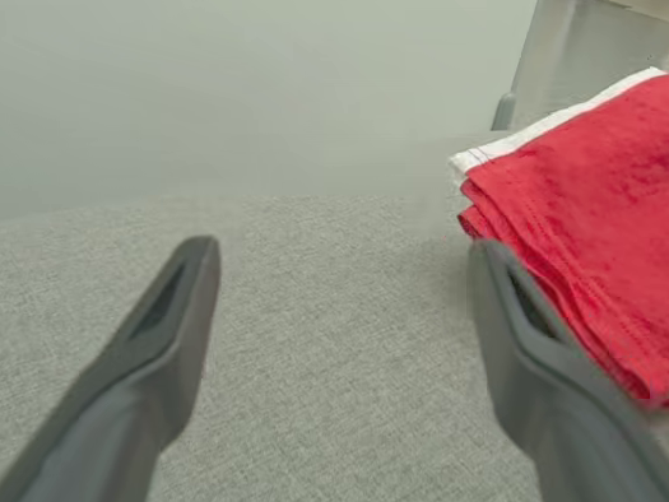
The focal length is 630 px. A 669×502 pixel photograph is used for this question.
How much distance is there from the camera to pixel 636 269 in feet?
0.915

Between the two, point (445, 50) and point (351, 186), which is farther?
point (445, 50)

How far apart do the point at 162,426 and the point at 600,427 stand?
0.053m

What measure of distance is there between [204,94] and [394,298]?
0.506m

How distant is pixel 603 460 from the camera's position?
0.230 ft

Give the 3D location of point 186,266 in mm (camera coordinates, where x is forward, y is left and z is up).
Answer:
(95, 23, -2)

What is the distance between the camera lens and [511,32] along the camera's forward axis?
1.062m

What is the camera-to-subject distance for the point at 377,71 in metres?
0.906

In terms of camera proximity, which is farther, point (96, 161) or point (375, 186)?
point (96, 161)

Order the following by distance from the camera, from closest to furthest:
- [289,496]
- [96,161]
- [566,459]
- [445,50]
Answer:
[566,459] → [289,496] → [96,161] → [445,50]

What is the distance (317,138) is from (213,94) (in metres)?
0.195

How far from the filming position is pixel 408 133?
1.018 metres

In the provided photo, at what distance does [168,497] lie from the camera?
201mm

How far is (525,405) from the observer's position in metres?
0.084

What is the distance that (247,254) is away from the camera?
334 mm

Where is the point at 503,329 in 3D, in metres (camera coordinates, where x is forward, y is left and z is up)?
(0.089, -0.024, -0.011)

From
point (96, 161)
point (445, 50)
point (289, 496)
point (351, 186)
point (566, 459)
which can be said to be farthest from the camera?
point (445, 50)

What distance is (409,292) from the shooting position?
1.057 ft

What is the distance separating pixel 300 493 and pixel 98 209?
0.233 metres

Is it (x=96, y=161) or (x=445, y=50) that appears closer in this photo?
(x=96, y=161)

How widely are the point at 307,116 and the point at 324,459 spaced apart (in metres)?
0.689

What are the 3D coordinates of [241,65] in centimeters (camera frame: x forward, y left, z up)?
(74.8, 11.4, 22.9)
